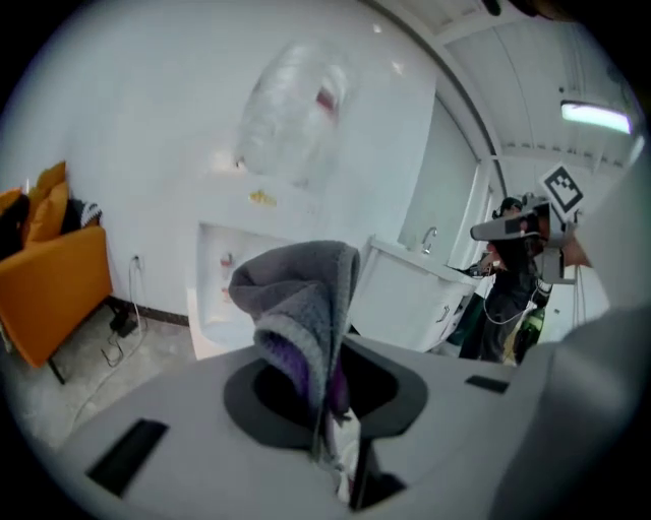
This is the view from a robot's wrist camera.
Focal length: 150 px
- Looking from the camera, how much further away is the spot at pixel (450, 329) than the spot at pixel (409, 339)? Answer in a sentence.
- The distance from the camera to the spot at pixel (450, 329) exceeds that to the spot at pixel (409, 339) by 27.1 centimeters.
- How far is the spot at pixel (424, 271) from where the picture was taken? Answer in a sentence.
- Seen from the camera, the spot at pixel (424, 271) lies at a depth of 63.1 centimeters.
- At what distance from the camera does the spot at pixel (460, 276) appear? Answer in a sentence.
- The distance from the camera to the spot at pixel (460, 276) is 62.7 centimeters.
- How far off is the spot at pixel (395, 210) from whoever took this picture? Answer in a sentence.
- The estimated depth of the spot at pixel (395, 210) from the camera is 94.5 centimeters.
